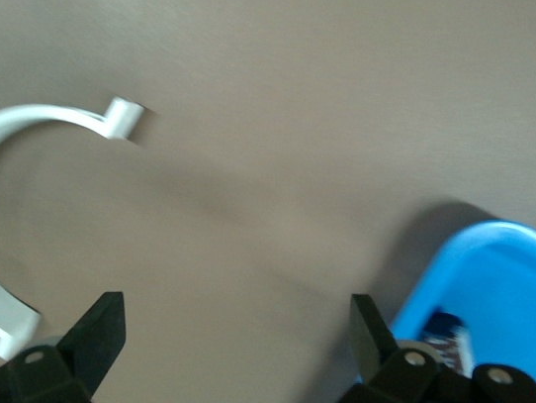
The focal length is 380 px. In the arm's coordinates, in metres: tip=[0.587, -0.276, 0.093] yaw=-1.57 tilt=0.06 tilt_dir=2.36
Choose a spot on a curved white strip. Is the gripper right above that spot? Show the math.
Curved white strip: pixel (13, 321)
Spot straight below the gripper: (252, 241)
Gap right in the picture ≈ -0.167 m
Gap up in the picture ≈ -0.053 m
Picture right, in the arm's axes = (cos(yaw), sin(yaw)) = (cos(-1.57), sin(-1.57)) = (0.001, -1.000)
Picture up, in the arm's axes = (-sin(yaw), cos(yaw)) = (1.000, 0.001)
Move = gap right × picture right + gap up × picture up = -0.167 × (0.001, -1.000) + (-0.053) × (1.000, 0.001) = (-0.053, 0.167) m
Target = tip + move = (0.587, -0.276) + (-0.053, 0.167) = (0.534, -0.109) m
Length of the move = √((-0.053)² + 0.167²) = 0.175 m
Lined up (within 0.02 m)? 0.175 ≥ 0.02, so no
